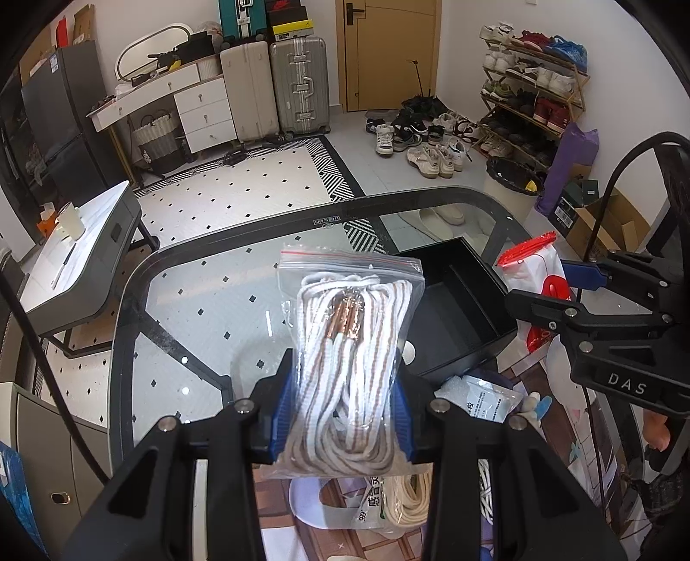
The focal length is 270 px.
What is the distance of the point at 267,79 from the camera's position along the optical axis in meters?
1.204

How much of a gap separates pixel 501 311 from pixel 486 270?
0.142ft

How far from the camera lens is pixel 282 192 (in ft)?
3.874

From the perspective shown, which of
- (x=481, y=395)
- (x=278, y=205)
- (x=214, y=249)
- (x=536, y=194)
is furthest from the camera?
(x=278, y=205)

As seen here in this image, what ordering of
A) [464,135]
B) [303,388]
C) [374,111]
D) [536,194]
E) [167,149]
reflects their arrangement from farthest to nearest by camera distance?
[374,111] > [464,135] > [167,149] > [536,194] > [303,388]

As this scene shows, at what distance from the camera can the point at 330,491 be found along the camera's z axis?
181 mm

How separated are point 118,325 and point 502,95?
1.931m

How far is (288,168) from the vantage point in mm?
1335

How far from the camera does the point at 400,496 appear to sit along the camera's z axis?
0.511 ft

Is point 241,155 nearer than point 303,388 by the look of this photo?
No

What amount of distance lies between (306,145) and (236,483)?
5.776ft

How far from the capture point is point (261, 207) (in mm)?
1117

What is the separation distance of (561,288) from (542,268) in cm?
2.6

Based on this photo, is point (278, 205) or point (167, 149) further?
point (167, 149)

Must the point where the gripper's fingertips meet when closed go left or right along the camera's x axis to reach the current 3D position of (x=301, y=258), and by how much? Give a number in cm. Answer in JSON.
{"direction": "left", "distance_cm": 2.3}

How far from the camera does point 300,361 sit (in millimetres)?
105

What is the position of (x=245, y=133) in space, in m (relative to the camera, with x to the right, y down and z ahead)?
(-0.655, -1.022, 1.461)

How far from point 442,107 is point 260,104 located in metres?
1.461

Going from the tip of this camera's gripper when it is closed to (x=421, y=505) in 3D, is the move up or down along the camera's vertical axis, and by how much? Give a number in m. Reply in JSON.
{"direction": "down", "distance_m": 0.138}

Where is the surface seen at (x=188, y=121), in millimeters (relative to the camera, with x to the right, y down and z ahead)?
(-1005, -1072, 1245)

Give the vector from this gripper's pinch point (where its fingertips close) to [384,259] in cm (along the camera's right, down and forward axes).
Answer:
(2.2, -5.0, 1.3)

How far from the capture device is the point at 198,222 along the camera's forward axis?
109.0cm

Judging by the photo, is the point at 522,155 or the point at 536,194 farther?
the point at 522,155

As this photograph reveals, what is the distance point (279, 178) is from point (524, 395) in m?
1.359

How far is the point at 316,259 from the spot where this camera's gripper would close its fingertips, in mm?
52

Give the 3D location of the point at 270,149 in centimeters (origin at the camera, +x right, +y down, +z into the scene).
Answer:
(-47.6, -89.7, 151.5)

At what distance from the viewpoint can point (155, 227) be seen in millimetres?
1107
